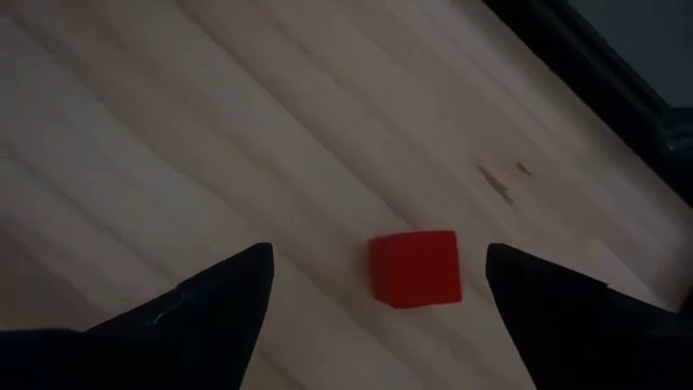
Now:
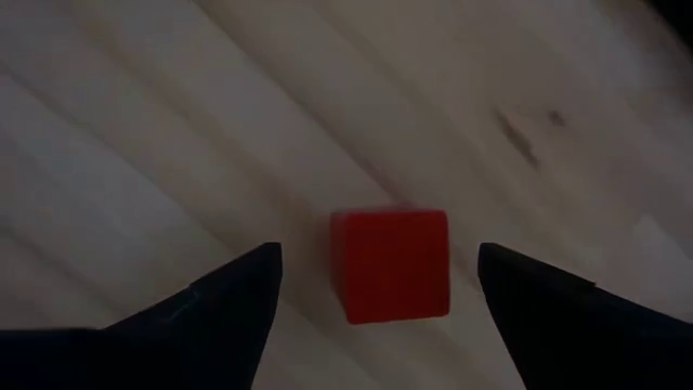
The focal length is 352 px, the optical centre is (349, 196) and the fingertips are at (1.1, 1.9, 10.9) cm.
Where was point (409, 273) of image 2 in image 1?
[434, 271]
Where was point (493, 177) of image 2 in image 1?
[481, 210]
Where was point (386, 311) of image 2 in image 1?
[419, 297]
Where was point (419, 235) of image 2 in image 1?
[436, 248]
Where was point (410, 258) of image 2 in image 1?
[435, 261]
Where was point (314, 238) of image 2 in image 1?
[355, 257]
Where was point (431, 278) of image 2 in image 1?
[448, 275]
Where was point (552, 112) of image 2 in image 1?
[518, 164]
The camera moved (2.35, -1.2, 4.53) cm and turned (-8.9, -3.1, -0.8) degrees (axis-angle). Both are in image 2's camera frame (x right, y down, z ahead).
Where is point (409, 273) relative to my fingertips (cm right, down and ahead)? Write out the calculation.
Same point in image 1: (434, 271)
Lens distortion: small
With the camera's turn undone = (434, 271) rotated by (8.9, 3.1, 0.8) degrees = (452, 217)
Parallax in y = 217 - 273 = -56 px
Pixels from centre = 217 - 196 = 21 px
Depth = (focal length * move down - pixels from centre * move ahead) / parallax = (352 * (-1.2) - 21 * 4.53) / (-56) = (-422.4 - 95.13) / (-56) = -517.53 / (-56) = 9.2 cm
Right of the camera = (x - centre x) * depth / focal length = (409 - 349) * 9.2 / 352 = 1.6 cm
Down from the camera = (y - centre y) * depth / focal length = (273 - 196) * 9.2 / 352 = 2.0 cm
Offset = (right, down, depth) - fingertips = (1.6, 2.0, 9.2) - (1.1, 1.9, 10.9) = (0.5, 0.1, -1.7) cm
Between the fingers? yes
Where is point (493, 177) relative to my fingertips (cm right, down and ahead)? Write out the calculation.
Same point in image 1: (481, 210)
Lens distortion: small
With the camera's turn undone = (481, 210) rotated by (8.9, 3.1, 0.8) degrees = (504, 157)
Parallax in y = 157 - 177 = -20 px
Pixels from centre = 157 - 196 = -39 px
Depth = (focal length * move down - pixels from centre * move ahead) / parallax = (352 * (-1.2) - (-39) * 4.53) / (-20) = (-422.4 - (-176.67)) / (-20) = -245.73 / (-20) = 12.3 cm
Right of the camera = (x - centre x) * depth / focal length = (493 - 349) * 12.3 / 352 = 5.0 cm
Down from the camera = (y - centre y) * depth / focal length = (177 - 196) * 12.3 / 352 = -0.7 cm
Offset = (right, down, depth) - fingertips = (5.0, -0.7, 12.3) - (1.1, 1.9, 10.9) = (3.9, -2.6, 1.4) cm
Between the fingers? no
